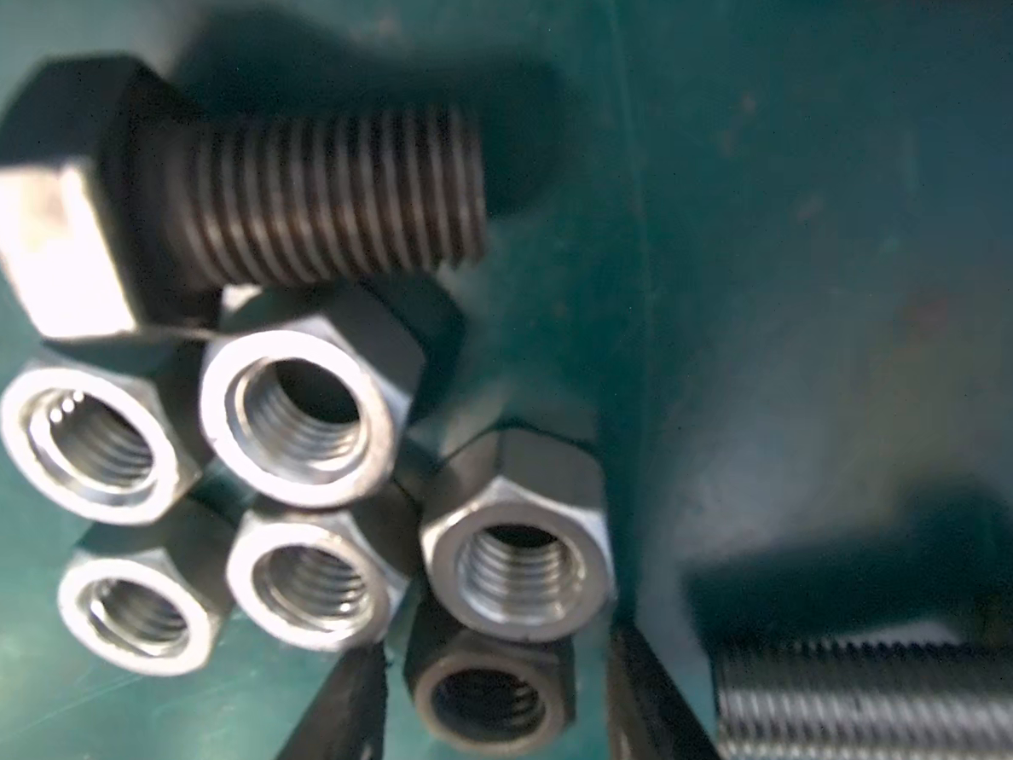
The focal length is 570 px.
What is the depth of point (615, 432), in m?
0.075
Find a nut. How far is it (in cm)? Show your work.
Pixel: (520, 480)
Endpoints: (503, 429), (527, 641)
Apparent span = √((527 - 503)² + (641 - 429)²) = 213 px
Actual span ≈ 2.6 cm
Distance from the camera = focal length · actual span / apparent span = 570 · 2.6 / 213 = 7.0 cm
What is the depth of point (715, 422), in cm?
7.3
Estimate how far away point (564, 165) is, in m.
0.061
